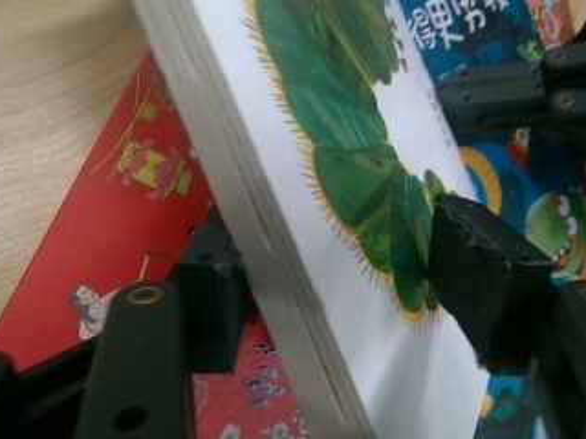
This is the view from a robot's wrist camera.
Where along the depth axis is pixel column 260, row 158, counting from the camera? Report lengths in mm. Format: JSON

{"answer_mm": 69}

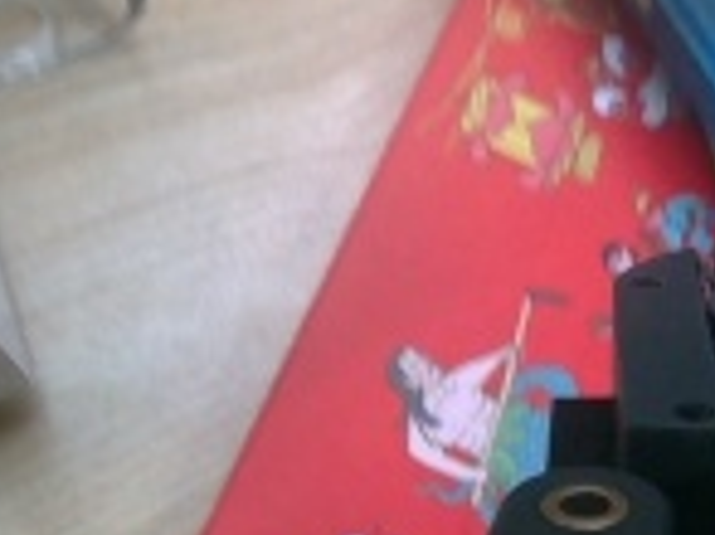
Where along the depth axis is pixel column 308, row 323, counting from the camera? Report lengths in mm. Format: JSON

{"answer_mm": 167}

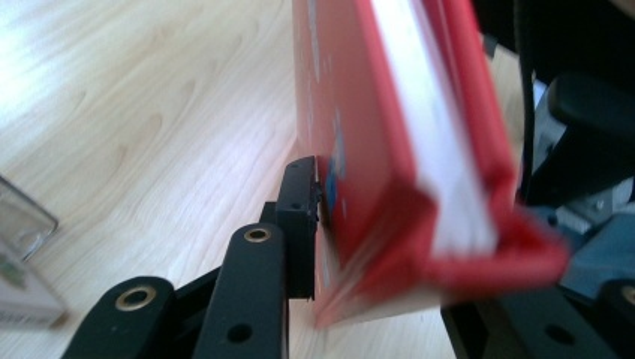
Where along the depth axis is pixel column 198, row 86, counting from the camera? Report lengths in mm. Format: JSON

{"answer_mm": 317}

